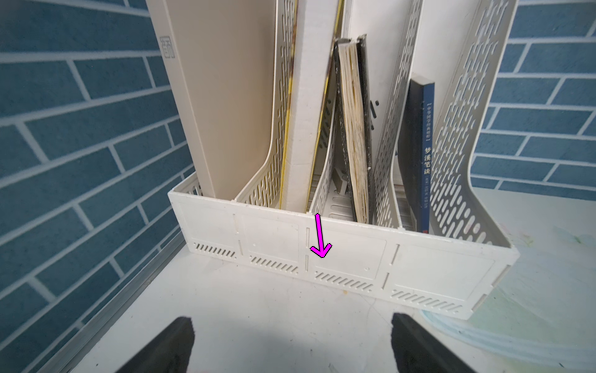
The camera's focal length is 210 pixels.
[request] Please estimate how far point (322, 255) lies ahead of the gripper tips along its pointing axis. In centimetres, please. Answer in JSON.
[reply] {"value_cm": 10.8}
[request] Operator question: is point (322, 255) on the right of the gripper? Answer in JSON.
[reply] {"value": true}
